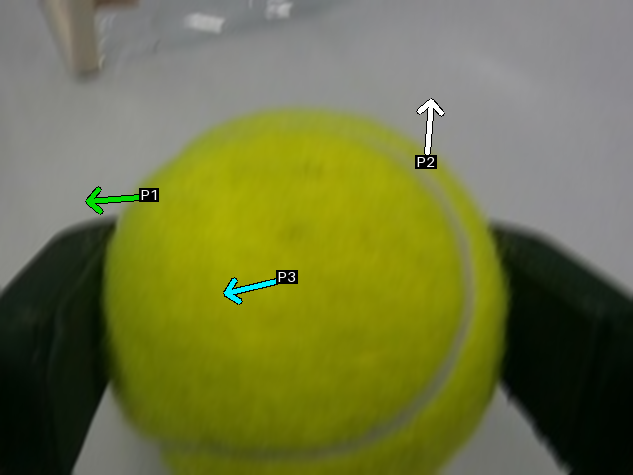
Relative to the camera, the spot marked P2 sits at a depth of 225 millimetres.
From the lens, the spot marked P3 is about 72 millimetres away.
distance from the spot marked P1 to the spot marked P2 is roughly 139 millimetres
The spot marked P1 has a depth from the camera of 179 millimetres.
